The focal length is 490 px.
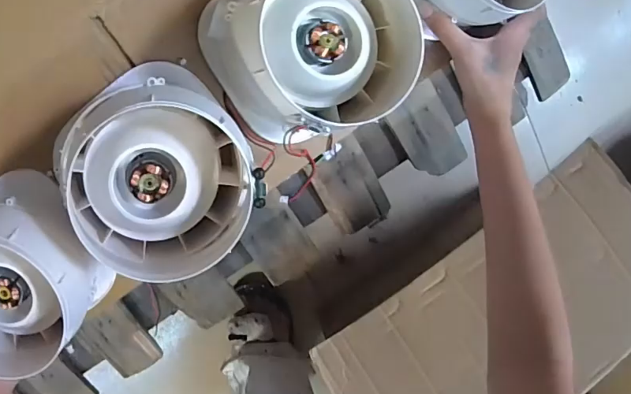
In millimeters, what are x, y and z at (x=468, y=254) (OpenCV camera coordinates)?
(168, 59, 508)

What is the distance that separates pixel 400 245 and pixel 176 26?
0.539 meters

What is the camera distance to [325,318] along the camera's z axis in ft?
2.560

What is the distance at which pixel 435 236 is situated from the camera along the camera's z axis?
75.8 cm

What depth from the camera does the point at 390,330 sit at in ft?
1.611

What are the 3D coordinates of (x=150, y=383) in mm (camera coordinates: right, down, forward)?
(-293, 339, 796)

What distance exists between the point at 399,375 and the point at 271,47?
34.3 centimetres

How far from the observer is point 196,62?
1.161ft

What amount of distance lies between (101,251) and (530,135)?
0.779 metres

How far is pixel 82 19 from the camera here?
32.3 centimetres

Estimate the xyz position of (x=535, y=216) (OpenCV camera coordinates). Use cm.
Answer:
(17.5, 1.1, 35.7)

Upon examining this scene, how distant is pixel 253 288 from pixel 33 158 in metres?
0.503

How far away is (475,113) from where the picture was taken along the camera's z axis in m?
0.397

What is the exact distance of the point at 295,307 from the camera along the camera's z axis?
0.807 m

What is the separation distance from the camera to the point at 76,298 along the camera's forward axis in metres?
0.305

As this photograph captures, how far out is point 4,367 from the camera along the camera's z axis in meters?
0.303
